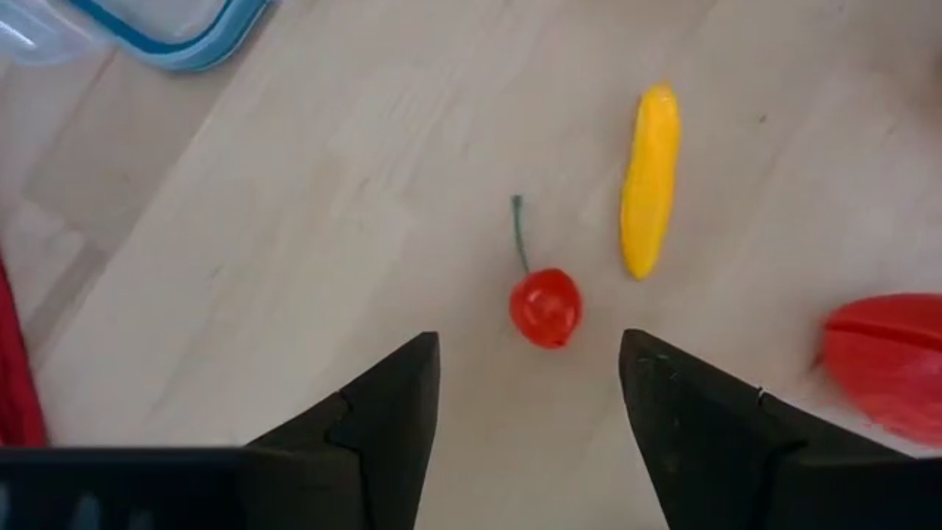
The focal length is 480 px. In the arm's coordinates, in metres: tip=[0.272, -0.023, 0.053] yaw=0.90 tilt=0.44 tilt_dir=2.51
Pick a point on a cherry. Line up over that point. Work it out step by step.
Cherry: at (545, 306)
Spot straight below the gripper: (509, 340)
Offset right in the image ≈ 0.011 m
Offset up in the image ≈ 0.011 m
Image right, in the arm's axes = (cos(yaw), sin(yaw)) = (cos(0.90), sin(0.90)) = (0.622, 0.783)
Image up, in the arm's axes = (-sin(yaw), cos(yaw)) = (-0.783, 0.622)
Move = offset right * image right + offset up * image up = 0.011 * (0.622, 0.783) + 0.011 * (-0.783, 0.622) = (-0.002, 0.015) m
Goal = tip + move = (0.272, -0.023) + (-0.002, 0.015) = (0.270, -0.008) m
Length of the move = sqrt((-0.002)^2 + 0.015^2) = 0.015 m
Lined up to begin with (within 0.02 m)? 0.015 < 0.02, so yes
